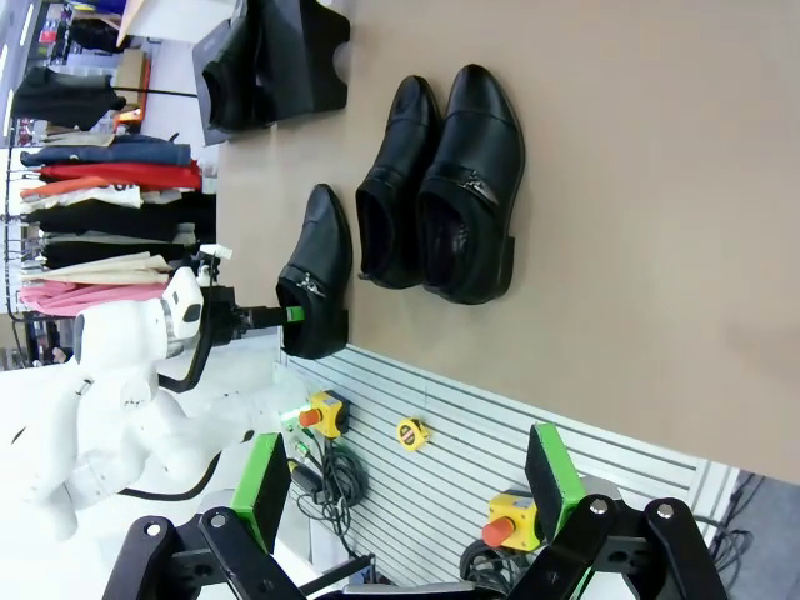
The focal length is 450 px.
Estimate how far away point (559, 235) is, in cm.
45.1
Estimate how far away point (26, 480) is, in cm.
47.9
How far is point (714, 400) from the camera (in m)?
0.347
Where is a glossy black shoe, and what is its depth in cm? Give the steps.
Pixel: (313, 281)
Edge pixels: (310, 358), (319, 185)
Size in pixels = sqrt((319 - 310)**2 + (358 - 185)**2) = 173 px
Real size ~ 27.2 cm
Depth = focal length * real size / size in pixels = 450 * 27.2 / 173 = 70.8 cm
